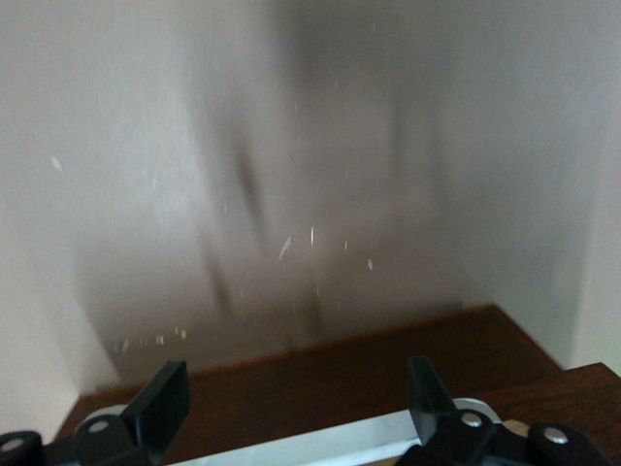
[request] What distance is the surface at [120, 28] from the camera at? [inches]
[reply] About 8.0 inches.
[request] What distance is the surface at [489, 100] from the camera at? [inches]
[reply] About 9.6 inches.
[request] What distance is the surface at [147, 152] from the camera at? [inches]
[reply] About 9.0 inches.
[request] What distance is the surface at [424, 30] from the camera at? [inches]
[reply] About 8.8 inches.
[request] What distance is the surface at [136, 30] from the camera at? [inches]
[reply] About 8.1 inches.
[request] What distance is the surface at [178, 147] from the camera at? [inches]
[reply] About 9.1 inches.
